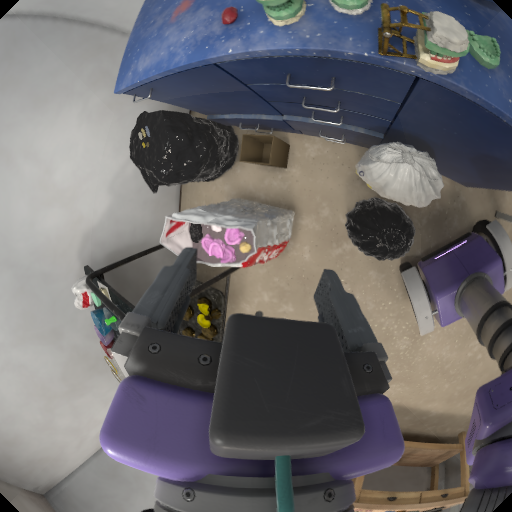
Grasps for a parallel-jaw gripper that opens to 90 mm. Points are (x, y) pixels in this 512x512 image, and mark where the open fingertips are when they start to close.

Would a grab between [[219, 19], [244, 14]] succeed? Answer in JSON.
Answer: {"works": true}

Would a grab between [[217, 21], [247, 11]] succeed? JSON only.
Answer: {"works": true}

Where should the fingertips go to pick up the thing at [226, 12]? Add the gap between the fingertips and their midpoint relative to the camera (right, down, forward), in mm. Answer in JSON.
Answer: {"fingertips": [[220, 20], [244, 12]], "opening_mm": 50, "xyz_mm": [-43, -424, 194]}

